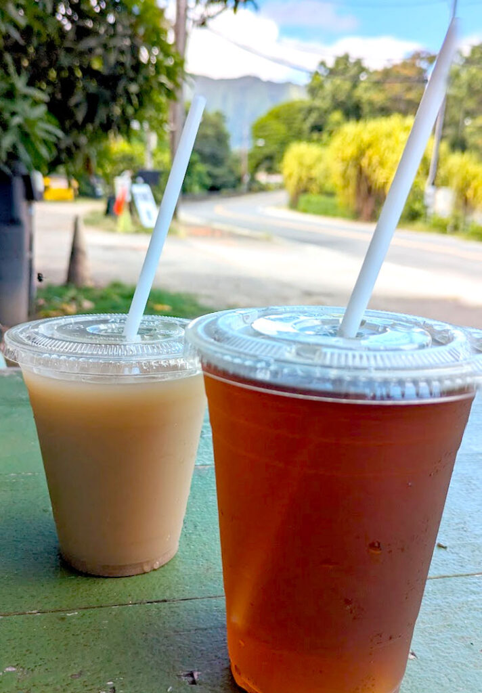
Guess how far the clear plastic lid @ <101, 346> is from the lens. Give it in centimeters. 47.6
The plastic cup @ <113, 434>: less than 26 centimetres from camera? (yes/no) No.
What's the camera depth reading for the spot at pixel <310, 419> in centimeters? 41.9
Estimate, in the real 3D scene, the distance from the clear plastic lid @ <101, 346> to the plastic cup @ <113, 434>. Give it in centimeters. 4.1
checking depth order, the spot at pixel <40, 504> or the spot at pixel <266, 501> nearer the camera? spot at pixel <266, 501>
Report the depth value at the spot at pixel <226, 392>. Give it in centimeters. 43.0
